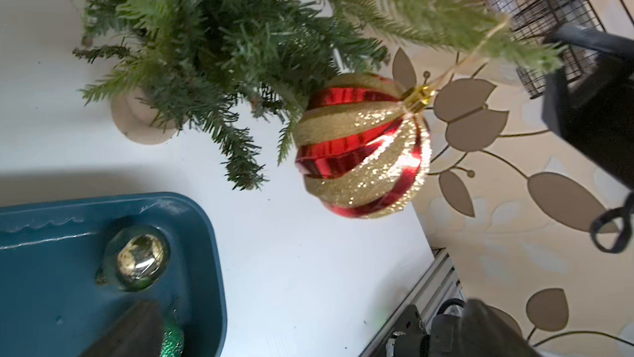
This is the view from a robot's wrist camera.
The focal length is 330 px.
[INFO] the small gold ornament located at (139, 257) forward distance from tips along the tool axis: 157 millimetres
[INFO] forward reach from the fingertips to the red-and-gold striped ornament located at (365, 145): 93 millimetres
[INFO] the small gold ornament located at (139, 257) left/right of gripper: Left
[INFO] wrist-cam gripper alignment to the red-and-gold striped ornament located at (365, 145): 29 millimetres to the right, 2 millimetres up
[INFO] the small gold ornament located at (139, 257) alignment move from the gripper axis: 159 millimetres to the left, 145 millimetres down
